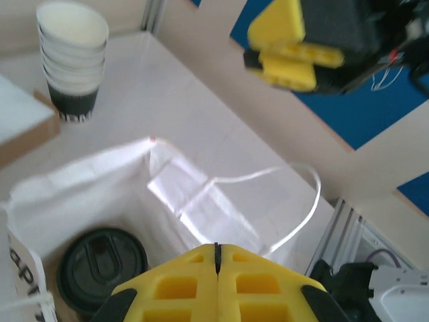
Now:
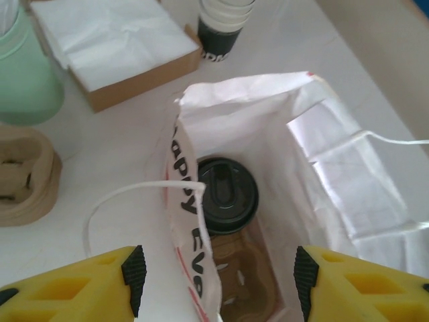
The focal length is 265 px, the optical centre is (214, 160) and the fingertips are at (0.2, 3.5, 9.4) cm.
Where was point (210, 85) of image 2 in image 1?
[46, 177]
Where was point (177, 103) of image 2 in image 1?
[4, 210]
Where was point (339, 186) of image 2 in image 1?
[207, 230]
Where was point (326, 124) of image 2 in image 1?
[180, 179]
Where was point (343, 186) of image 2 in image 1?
[210, 229]
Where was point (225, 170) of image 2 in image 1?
[103, 241]
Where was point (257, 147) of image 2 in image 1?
[134, 205]
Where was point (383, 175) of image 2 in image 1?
[236, 213]
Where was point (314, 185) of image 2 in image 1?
[187, 235]
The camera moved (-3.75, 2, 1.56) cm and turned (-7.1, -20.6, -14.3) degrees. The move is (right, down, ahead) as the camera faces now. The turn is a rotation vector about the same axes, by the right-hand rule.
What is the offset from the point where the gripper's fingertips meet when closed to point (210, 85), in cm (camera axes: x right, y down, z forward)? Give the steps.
Match in image 1: (46, 177)
Lens distortion: small
With the camera's turn undone = (46, 177) rotated by (7.1, 20.6, 14.3) degrees = (162, 118)
Disparity in x = 162 − 210 = -48 px
Pixels from centre = 162 − 214 = -52 px
Depth = (focal length × move right − pixels from centre × move ahead) / disparity = (265 × (-3.75) − (-52) × 1.56) / (-48) = (-993.75 − (-81.12)) / (-48) = -912.63 / (-48) = 19.0 cm
Right of the camera = (x − centre x) × depth / focal length = (210 − 214) × 19.0 / 265 = -0.3 cm
Down from the camera = (y − centre y) × depth / focal length = (85 − 160) × 19.0 / 265 = -5.4 cm
Offset = (right, down, depth) − fingertips = (-0.3, -5.4, 19.0) − (0.2, 3.5, 9.4) = (-0.5, -8.9, 9.6) cm
Is that point where the fingertips would close? no
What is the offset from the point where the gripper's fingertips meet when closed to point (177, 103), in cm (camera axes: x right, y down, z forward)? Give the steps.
Match in image 1: (4, 210)
Lens distortion: small
With the camera's turn undone = (4, 210) rotated by (7.1, 20.6, 14.3) degrees = (128, 138)
Disparity in x = 128 − 177 = -49 px
Pixels from centre = 128 − 214 = -86 px
Depth = (focal length × move right − pixels from centre × move ahead) / disparity = (265 × (-3.75) − (-86) × 1.56) / (-49) = (-993.75 − (-134.16)) / (-49) = -859.59 / (-49) = 17.5 cm
Right of the camera = (x − centre x) × depth / focal length = (177 − 214) × 17.5 / 265 = -2.4 cm
Down from the camera = (y − centre y) × depth / focal length = (103 − 160) × 17.5 / 265 = -3.8 cm
Offset = (right, down, depth) − fingertips = (-2.4, -3.8, 17.5) − (0.2, 3.5, 9.4) = (-2.6, -7.3, 8.1) cm
Is that point where the fingertips would close? no
